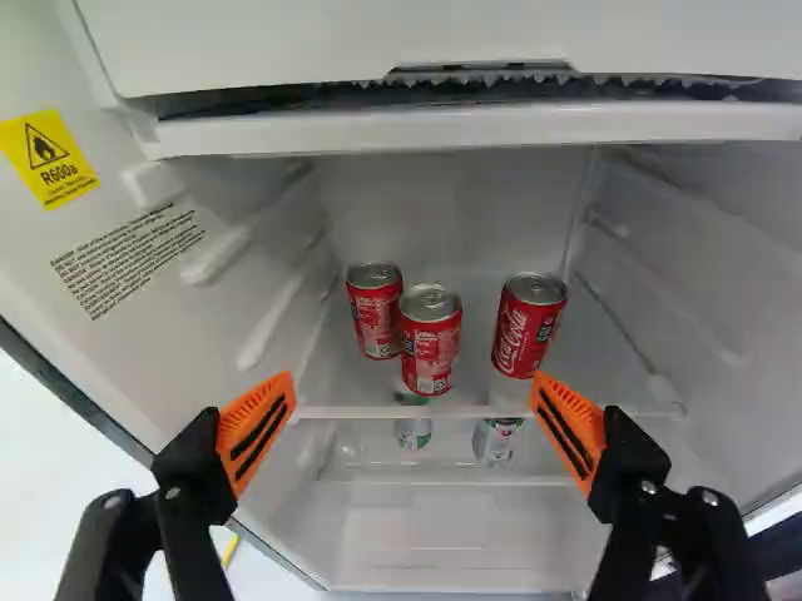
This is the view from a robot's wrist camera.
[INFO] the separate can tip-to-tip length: 11.1 cm
